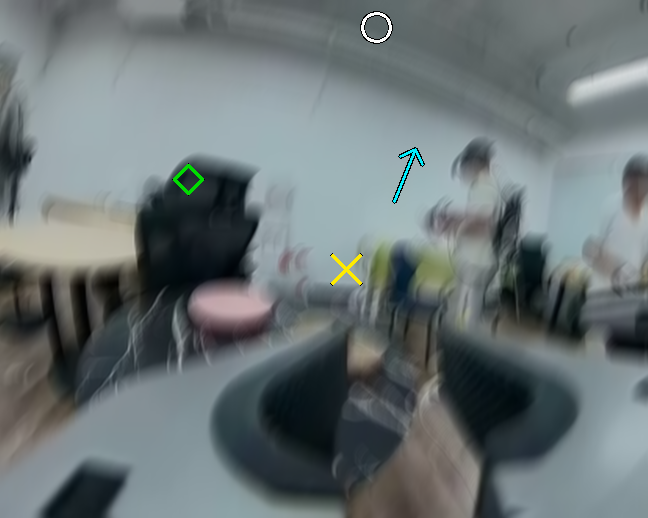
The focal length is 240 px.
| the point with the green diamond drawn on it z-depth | 0.7 meters |
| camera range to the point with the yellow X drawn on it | 2.8 meters |
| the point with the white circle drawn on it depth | 1.9 meters |
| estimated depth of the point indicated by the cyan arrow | 2.5 meters |
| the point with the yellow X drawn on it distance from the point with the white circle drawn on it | 2.9 meters |
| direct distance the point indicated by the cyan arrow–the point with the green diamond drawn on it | 2.6 meters |
